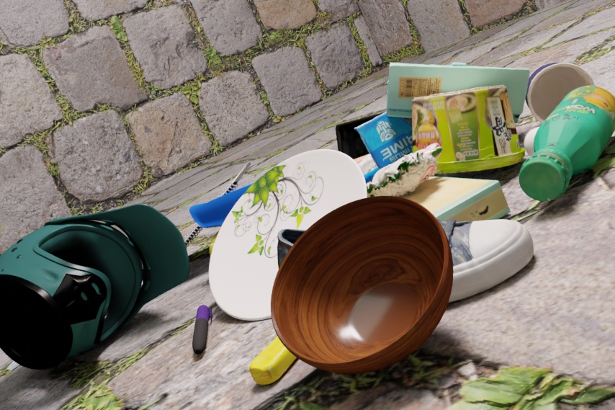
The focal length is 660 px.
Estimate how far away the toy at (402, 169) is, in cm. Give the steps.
Edge pixels: (367, 190), (442, 151)
Actual size ~ 9.6 cm
Size in the image = sqrt((442 - 367)**2 + (190 - 151)**2) = 85 px
Distance from the camera = focal length * actual size / size in the image = 660 * 9.6 / 85 = 74.5 cm
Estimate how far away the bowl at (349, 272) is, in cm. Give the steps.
Edge pixels: (273, 284), (452, 284)
Actual size ~ 13.9 cm
Size in the image = 452 - 273 = 179 px
Distance from the camera = focal length * actual size / size in the image = 660 * 13.9 / 179 = 51.3 cm
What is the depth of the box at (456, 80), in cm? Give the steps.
Edge pixels: (386, 89), (526, 91)
Actual size ~ 19.3 cm
Size in the image = sqrt((526 - 386)**2 + (91 - 89)**2) = 140 px
Distance from the camera = focal length * actual size / size in the image = 660 * 19.3 / 140 = 91.0 cm
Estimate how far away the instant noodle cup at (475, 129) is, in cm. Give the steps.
Edge pixels: (412, 135), (518, 135)
Actual size ~ 13.4 cm
Size in the image = 518 - 412 = 106 px
Distance from the camera = focal length * actual size / size in the image = 660 * 13.4 / 106 = 83.4 cm
